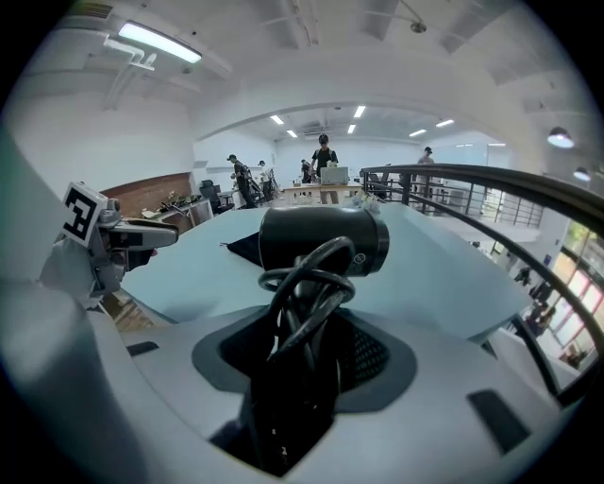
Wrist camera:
For the spot at pixel (228, 279) versus the spot at pixel (197, 309), the deeper object is the spot at pixel (228, 279).
For the spot at pixel (214, 208) versus the spot at pixel (231, 164), the deeper object is the spot at pixel (231, 164).
For the spot at pixel (323, 177) versus the spot at pixel (213, 144), the deeper object is the spot at pixel (213, 144).
Measured from the camera, the spot at pixel (186, 141) is two hundred twenty-one centimetres away.
